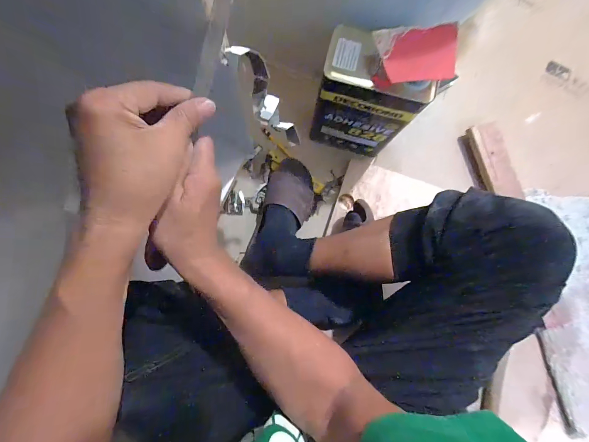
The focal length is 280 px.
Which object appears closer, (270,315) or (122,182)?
(122,182)

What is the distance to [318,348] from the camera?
0.283 m

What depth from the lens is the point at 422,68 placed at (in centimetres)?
36.1

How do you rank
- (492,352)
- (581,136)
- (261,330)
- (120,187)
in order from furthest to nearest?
(581,136) > (492,352) > (261,330) > (120,187)

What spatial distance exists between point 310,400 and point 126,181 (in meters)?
0.255

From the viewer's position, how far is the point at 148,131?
0.203 meters

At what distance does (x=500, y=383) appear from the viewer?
0.569 metres

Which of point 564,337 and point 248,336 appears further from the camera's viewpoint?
point 564,337

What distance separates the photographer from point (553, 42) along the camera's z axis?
64.9cm

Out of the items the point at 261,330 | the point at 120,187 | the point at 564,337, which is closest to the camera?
the point at 120,187

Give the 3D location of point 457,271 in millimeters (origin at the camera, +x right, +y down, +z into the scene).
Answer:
(211, 65, 359)

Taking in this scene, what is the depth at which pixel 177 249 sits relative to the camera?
25.0 centimetres

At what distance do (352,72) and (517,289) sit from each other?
34.4 centimetres

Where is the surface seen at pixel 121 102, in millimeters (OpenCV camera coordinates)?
(-116, -79, 186)

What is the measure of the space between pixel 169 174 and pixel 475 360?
0.404 metres

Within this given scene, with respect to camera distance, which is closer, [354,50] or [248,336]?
[248,336]

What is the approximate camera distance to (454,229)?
35.9 cm

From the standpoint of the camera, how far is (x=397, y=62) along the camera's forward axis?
0.366m

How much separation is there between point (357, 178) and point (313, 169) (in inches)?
3.90

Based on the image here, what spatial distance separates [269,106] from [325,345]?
26.4cm

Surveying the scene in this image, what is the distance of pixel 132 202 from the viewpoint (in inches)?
7.96

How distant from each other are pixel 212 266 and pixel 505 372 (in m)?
0.655

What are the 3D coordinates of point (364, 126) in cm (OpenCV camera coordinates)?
(12.3, -16.7, 49.1)
